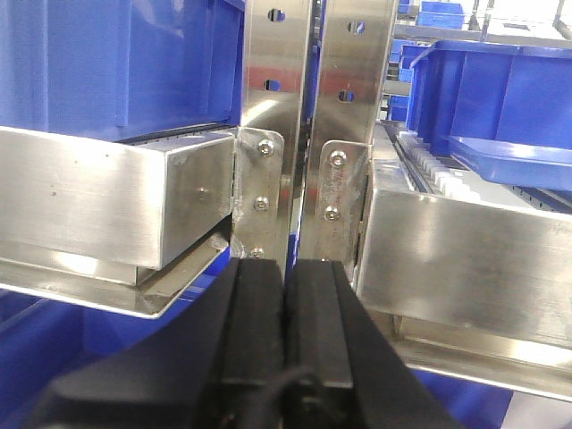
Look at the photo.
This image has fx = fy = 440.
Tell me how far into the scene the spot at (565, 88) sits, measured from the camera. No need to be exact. approx. 63 centimetres
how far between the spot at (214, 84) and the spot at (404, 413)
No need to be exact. approx. 62 centimetres
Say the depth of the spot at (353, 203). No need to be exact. approx. 34 centimetres
